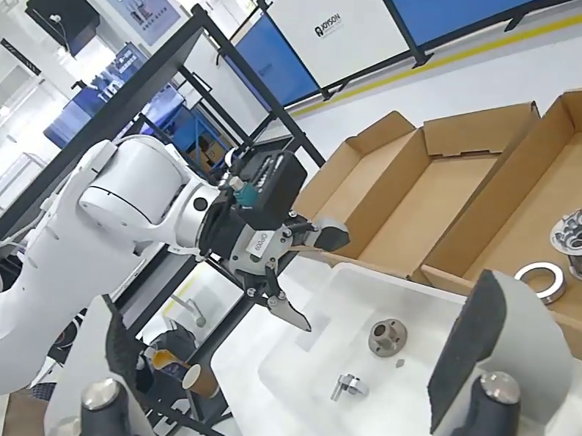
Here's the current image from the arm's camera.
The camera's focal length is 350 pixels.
**Looking at the picture, what's the actual width of the hub @ [388, 335]?**
That'd be about 5.5 cm.

**what depth is the hub @ [388, 335] at**
I'd say 45.4 cm.

